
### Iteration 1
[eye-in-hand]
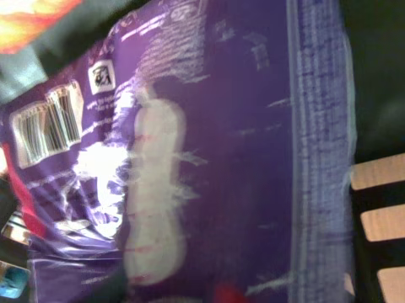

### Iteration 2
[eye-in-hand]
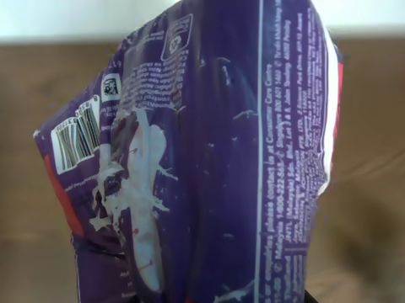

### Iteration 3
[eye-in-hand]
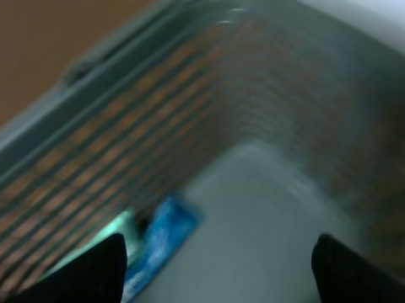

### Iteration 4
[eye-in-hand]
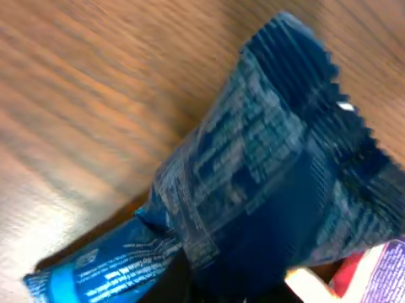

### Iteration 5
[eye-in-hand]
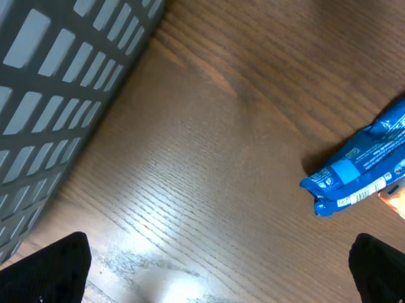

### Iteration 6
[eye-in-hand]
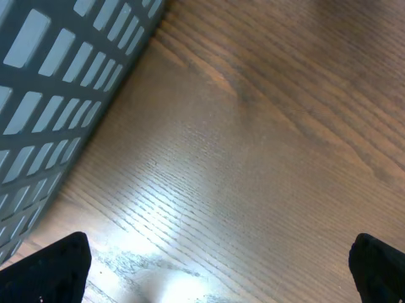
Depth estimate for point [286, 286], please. About 28.7 cm
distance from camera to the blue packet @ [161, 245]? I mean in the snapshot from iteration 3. About 37.0 cm
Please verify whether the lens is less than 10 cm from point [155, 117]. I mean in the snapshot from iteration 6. No
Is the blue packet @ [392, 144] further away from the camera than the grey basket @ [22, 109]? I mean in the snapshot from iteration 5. Yes
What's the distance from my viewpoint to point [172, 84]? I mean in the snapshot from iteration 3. About 27.7 cm
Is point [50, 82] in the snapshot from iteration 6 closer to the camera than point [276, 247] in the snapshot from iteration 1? No
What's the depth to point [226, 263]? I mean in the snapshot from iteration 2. About 5.6 cm
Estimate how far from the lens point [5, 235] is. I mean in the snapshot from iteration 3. About 28.4 cm
